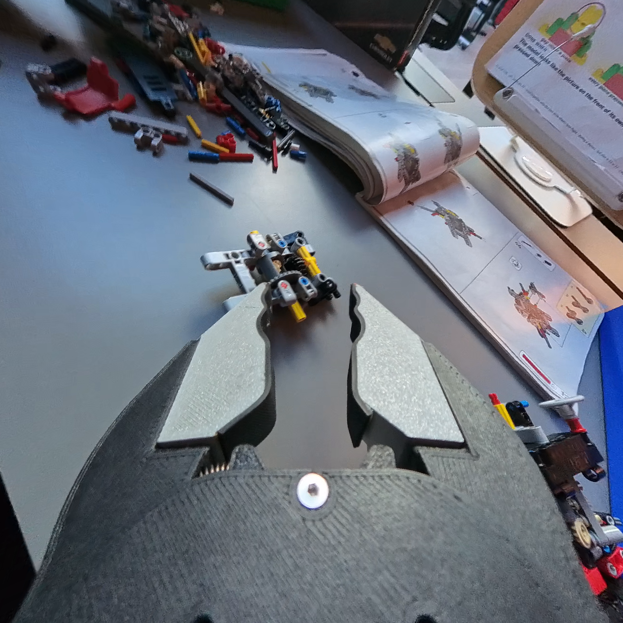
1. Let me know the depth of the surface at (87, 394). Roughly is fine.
about 13 cm
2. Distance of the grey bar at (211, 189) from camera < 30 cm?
yes
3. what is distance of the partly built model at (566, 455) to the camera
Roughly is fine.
about 14 cm
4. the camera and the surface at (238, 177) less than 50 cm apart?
yes
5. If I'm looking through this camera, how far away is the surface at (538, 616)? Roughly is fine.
about 4 cm
